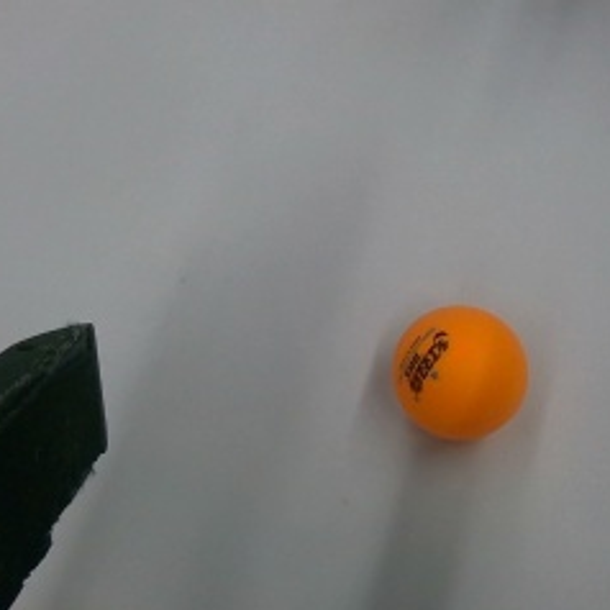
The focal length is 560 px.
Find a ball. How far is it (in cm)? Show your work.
Pixel: (462, 372)
Edge pixels: (460, 306), (460, 442)
Size in pixels = 442 - 306 = 136 px
Real size ≈ 3.9 cm
Distance from the camera = focal length · real size / size in pixels = 560 · 3.9 / 136 = 16.1 cm
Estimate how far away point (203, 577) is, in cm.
18.4
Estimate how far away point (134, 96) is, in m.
0.27
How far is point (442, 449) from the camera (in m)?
0.19
